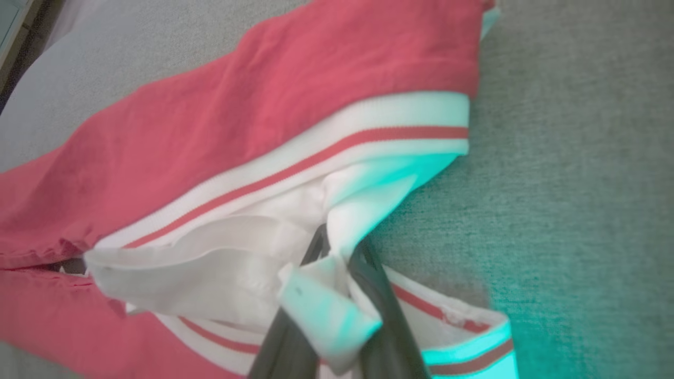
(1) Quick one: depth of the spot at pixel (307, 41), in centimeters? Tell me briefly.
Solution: The depth of the spot at pixel (307, 41) is 10.1 cm.
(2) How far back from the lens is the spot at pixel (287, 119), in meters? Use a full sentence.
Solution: The estimated depth of the spot at pixel (287, 119) from the camera is 0.098 m.
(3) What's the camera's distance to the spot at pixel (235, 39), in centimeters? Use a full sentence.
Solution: The spot at pixel (235, 39) appears at a camera distance of 14.4 cm.
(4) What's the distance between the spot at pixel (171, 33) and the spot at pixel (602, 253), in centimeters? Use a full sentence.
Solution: The direct distance between the spot at pixel (171, 33) and the spot at pixel (602, 253) works out to 25.6 cm.
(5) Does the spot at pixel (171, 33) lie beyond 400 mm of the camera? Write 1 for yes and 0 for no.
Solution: 0
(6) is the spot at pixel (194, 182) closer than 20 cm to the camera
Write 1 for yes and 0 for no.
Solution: 1
